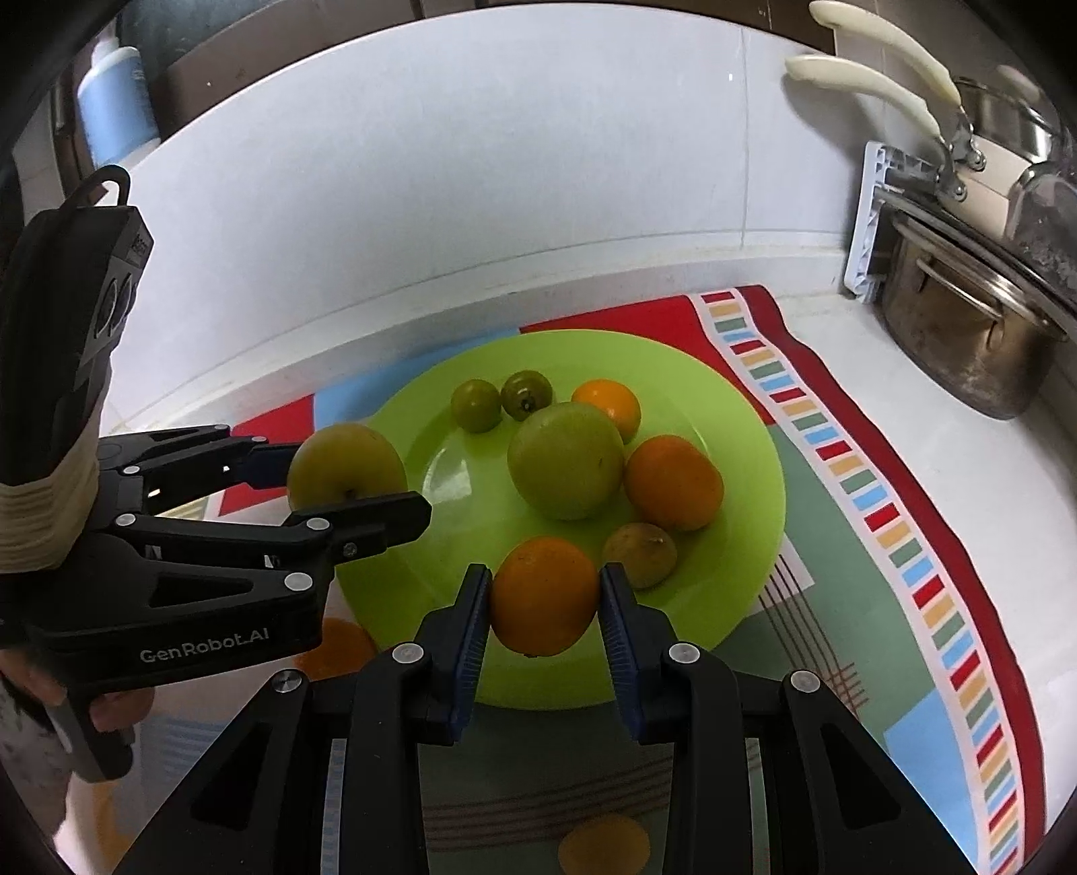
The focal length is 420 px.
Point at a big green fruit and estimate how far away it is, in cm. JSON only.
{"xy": [566, 453], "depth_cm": 16.0}
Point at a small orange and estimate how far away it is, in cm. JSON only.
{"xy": [614, 399], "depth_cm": 19.5}
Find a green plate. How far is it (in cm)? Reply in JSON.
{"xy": [462, 472], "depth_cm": 21.4}
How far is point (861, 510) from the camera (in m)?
0.168
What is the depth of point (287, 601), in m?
0.075
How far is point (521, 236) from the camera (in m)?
0.253
